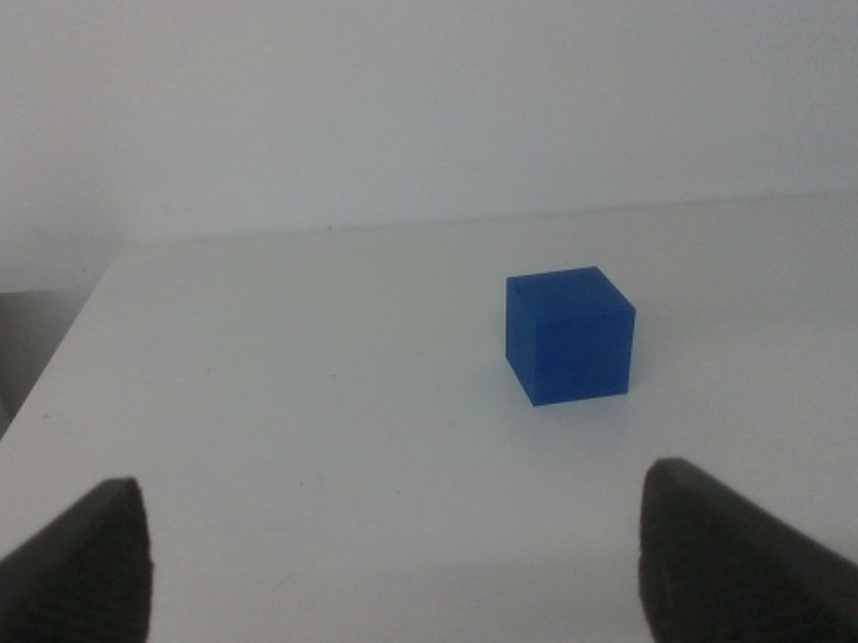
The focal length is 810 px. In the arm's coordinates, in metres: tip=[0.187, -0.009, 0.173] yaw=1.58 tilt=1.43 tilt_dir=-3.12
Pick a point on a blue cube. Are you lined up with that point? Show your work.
Blue cube: at (571, 334)
Spot straight below the gripper: below the picture
Gap right in the picture ≈ 0.085 m
Gap up in the picture ≈ 0.254 m
Picture right, in the arm's axes = (cos(yaw), sin(yaw)) = (cos(1.58), sin(1.58)) = (-0.009, 1.000)
Picture up, in the arm's axes = (-sin(yaw), cos(yaw)) = (-1.000, -0.009)
Move = gap right × picture right + gap up × picture up = 0.085 × (-0.009, 1.000) + 0.254 × (-1.000, -0.009) = (-0.255, 0.083) m
Goal = tip + move = (0.187, -0.009) + (-0.255, 0.083) = (-0.068, 0.074) m
Length of the move = √((-0.255)² + 0.083²) = 0.268 m
Lined up (within 0.02 m)? 0.268 ≥ 0.02, so no
